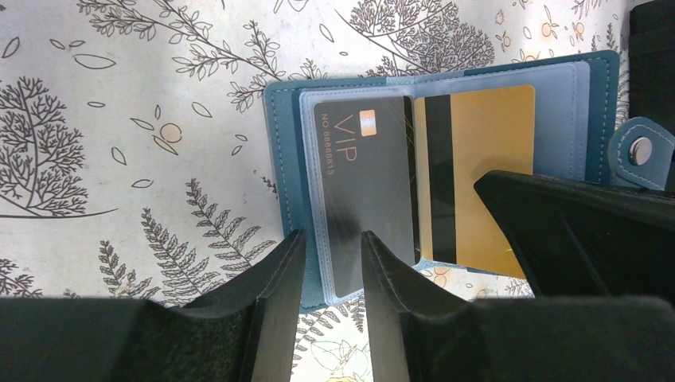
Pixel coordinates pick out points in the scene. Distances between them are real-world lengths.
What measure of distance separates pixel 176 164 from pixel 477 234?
5.26 inches

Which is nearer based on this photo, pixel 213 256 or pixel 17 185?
pixel 17 185

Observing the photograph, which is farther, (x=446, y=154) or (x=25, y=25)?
(x=446, y=154)

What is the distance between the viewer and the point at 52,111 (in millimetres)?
111

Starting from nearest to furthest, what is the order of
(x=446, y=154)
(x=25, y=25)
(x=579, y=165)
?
(x=25, y=25) < (x=579, y=165) < (x=446, y=154)

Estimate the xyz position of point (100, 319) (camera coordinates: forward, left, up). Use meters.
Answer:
(0.032, 0.022, -0.012)

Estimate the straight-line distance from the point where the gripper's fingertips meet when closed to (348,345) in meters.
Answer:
0.065

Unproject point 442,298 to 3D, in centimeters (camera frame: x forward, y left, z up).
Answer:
(7.6, -2.3, -2.3)

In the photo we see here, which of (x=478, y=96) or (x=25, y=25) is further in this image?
(x=478, y=96)

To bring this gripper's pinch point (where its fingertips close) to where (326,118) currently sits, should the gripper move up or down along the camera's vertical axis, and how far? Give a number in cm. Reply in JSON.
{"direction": "up", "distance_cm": 5.0}

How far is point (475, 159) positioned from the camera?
15.3cm

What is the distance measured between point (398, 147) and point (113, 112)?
0.378 ft

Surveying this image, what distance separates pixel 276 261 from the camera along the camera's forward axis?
0.104 meters

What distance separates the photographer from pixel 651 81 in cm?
24.2

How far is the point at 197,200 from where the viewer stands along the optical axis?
135mm

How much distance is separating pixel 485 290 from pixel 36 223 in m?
0.228

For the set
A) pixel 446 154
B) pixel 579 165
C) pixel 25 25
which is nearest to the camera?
pixel 25 25

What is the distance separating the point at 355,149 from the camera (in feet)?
0.486

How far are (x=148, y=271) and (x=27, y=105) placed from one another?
0.222 ft

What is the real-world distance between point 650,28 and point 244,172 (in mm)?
287

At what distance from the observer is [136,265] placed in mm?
129

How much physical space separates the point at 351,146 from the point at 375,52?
48mm

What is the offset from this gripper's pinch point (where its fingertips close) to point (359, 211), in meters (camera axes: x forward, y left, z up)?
(0.004, -0.011, 0.011)

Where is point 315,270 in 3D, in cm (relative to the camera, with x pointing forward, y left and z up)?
(14.7, 1.0, -3.3)

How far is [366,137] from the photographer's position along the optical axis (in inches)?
5.93

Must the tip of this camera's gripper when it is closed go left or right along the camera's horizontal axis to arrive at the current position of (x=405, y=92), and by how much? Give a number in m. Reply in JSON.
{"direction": "right", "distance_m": 0.034}

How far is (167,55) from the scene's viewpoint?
12.3 centimetres
